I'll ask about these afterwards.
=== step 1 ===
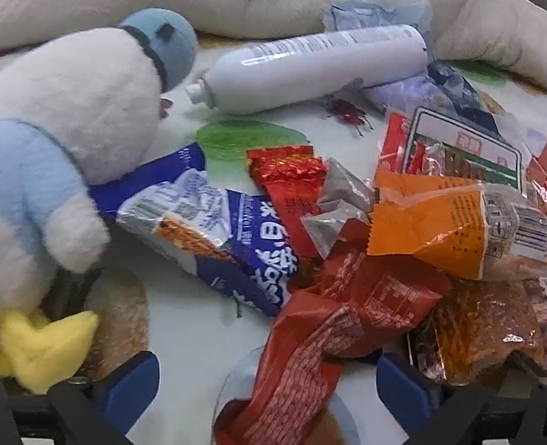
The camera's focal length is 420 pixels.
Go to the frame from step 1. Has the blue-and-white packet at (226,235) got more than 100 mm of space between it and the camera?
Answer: yep
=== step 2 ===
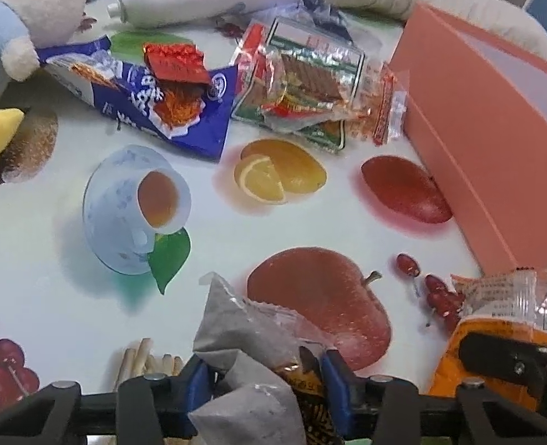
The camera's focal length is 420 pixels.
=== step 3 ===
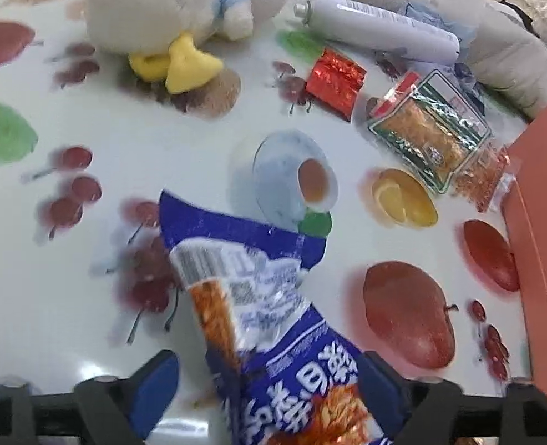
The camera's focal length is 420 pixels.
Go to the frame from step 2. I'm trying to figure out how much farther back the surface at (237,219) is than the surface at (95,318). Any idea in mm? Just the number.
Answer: 72
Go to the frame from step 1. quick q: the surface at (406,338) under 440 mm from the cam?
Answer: yep
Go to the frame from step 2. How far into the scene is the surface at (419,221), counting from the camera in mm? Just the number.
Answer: 313
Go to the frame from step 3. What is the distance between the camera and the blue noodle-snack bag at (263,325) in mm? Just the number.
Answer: 150
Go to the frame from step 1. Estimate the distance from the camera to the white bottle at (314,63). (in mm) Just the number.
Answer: 339
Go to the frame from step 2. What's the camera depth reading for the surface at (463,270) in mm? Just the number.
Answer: 288
